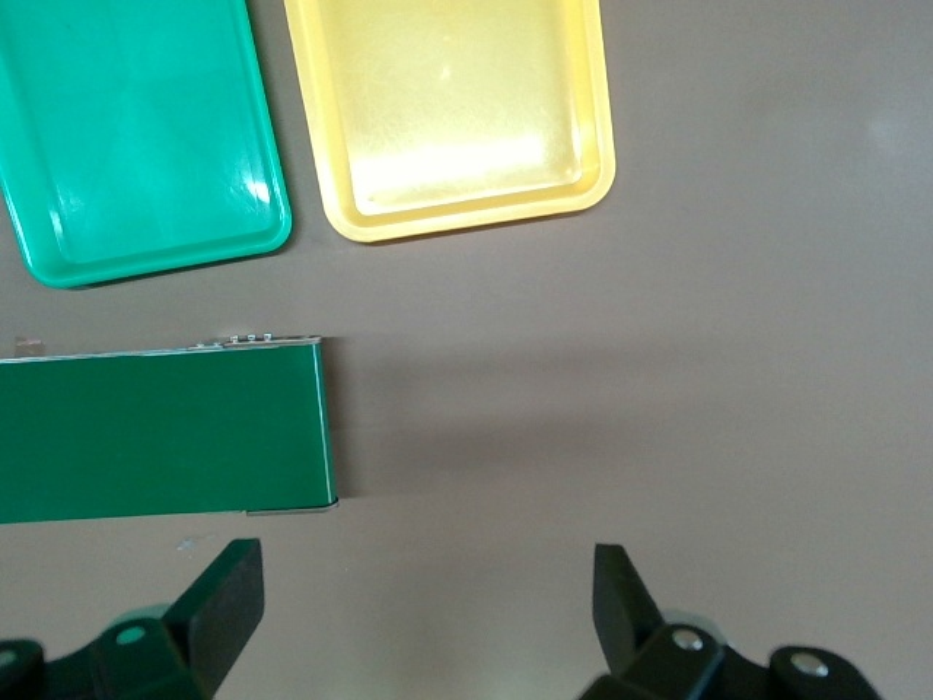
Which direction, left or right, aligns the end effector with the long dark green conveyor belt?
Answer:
left
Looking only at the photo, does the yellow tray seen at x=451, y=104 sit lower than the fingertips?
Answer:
no
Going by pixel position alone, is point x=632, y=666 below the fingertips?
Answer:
yes
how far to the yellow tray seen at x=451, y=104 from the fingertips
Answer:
45 centimetres
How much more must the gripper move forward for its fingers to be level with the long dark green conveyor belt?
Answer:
33 centimetres
